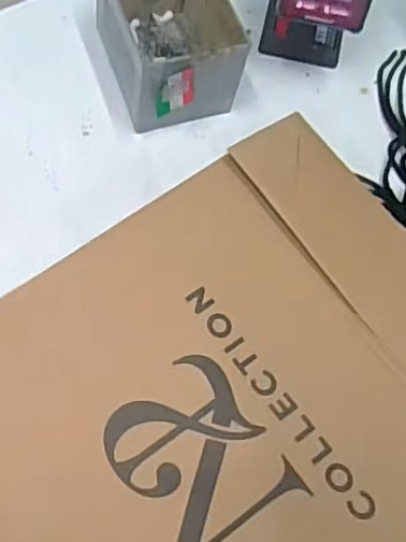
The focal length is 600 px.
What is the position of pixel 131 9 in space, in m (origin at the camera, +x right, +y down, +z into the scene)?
(-0.074, -0.257, 0.606)

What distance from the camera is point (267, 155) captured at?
47.8cm

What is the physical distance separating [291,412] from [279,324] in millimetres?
62

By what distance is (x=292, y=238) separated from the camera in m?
0.460

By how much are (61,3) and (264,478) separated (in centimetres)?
51.2

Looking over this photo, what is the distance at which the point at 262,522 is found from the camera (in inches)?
15.34

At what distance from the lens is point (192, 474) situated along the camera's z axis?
0.391 metres

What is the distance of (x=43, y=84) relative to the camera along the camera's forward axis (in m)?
0.580

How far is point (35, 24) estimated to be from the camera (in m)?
0.612

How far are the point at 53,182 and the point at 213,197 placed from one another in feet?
0.518

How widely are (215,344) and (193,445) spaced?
0.071 metres

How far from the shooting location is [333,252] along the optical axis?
0.459 meters

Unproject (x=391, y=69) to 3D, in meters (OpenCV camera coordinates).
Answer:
(0.180, -0.197, 0.647)

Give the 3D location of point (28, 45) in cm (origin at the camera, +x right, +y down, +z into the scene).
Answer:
(-17.7, -22.6, 59.7)

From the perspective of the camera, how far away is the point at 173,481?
1.271 ft

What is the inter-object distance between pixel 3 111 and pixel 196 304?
28.5cm

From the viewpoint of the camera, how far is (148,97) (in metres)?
0.527

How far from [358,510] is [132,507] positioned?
0.145 metres
